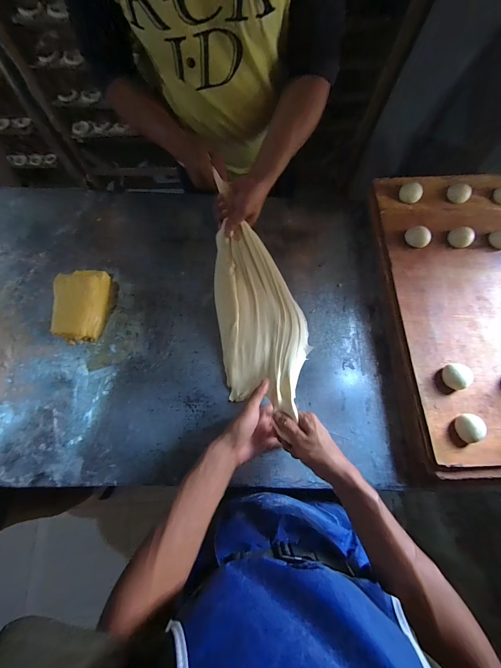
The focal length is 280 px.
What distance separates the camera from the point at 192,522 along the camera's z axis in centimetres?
37.1

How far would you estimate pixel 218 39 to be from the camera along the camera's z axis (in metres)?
0.488

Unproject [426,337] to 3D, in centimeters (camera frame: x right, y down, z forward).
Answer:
(32.9, 0.7, 52.5)

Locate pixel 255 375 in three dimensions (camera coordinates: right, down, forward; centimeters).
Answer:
(1.0, 7.8, 52.9)

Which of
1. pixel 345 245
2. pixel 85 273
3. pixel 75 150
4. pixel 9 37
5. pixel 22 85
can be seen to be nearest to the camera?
pixel 85 273

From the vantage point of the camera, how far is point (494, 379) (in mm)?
508

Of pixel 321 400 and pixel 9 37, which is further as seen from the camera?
pixel 9 37

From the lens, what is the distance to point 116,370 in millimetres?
540

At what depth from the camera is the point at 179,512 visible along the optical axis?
1.213 ft

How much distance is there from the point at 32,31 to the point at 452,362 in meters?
1.829

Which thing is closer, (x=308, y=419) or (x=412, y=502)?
(x=308, y=419)

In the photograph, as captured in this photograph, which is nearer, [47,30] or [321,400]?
[321,400]

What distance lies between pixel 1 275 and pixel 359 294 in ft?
2.518

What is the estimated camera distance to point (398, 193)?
0.625 metres

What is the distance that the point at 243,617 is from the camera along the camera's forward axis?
9.48 inches

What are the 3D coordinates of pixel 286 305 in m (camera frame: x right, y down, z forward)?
(0.073, -0.059, 0.573)

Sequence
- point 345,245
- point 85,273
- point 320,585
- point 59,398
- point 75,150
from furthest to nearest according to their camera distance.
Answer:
point 75,150 > point 345,245 > point 85,273 > point 59,398 > point 320,585

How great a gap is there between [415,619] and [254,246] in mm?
596

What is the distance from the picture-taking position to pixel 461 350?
52.7 cm

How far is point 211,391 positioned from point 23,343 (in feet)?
1.261

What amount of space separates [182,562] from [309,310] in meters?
0.459

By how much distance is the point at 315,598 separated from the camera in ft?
0.895

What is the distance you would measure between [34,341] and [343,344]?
616mm
